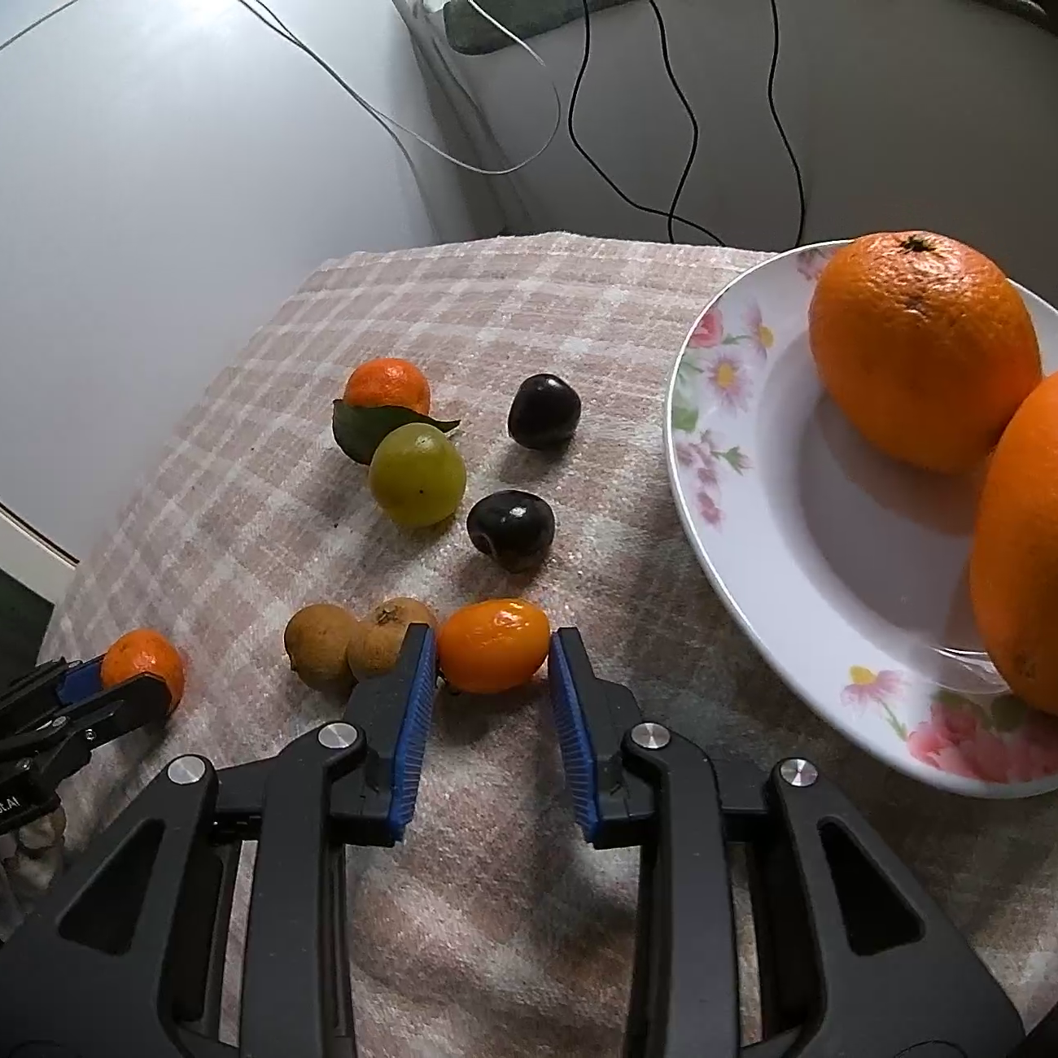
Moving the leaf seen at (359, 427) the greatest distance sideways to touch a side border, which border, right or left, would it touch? Right
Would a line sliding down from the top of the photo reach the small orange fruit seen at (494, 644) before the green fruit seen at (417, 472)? No
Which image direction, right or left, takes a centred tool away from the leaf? Right
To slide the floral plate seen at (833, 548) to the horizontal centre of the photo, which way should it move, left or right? Left
